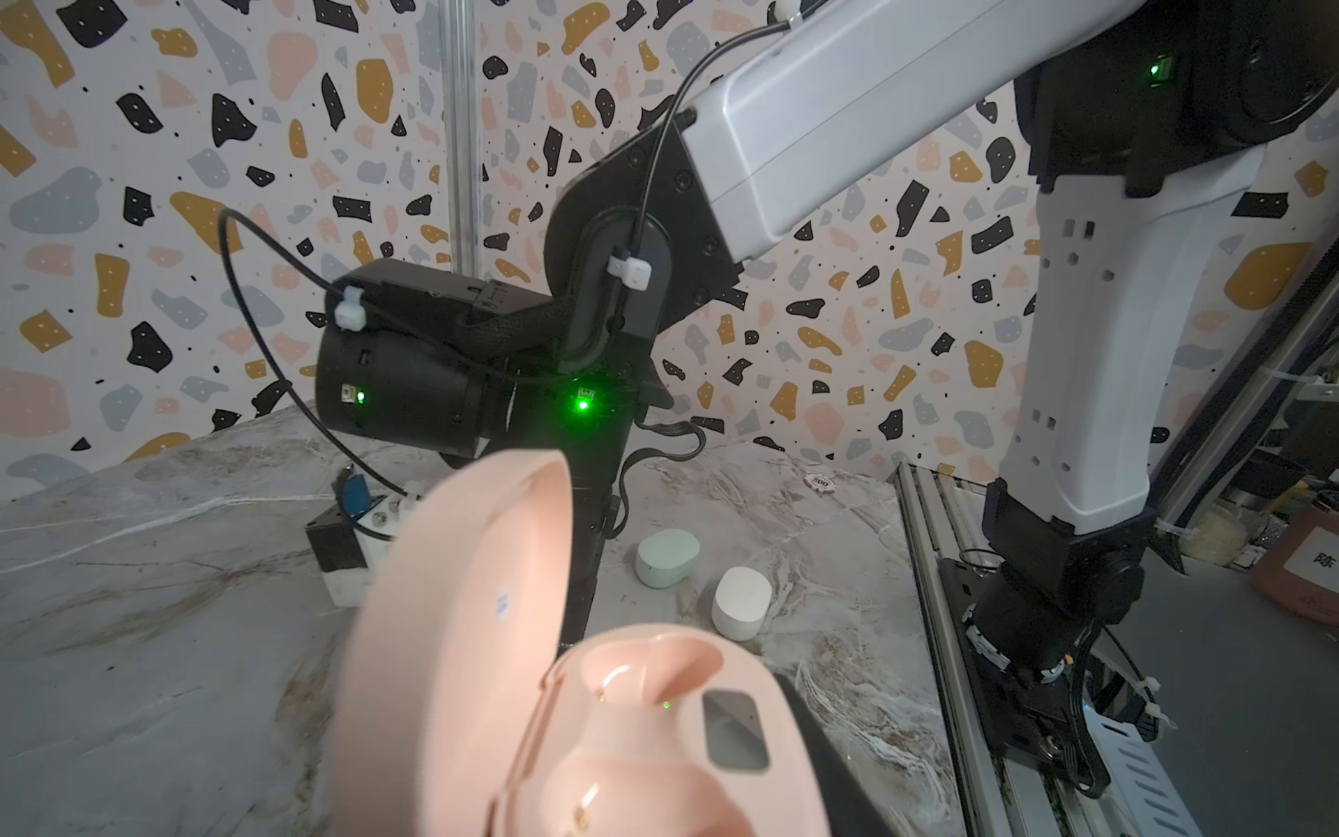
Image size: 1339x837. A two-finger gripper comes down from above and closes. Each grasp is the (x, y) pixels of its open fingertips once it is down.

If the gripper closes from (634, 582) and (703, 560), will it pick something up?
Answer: Yes

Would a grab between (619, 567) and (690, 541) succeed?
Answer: Yes

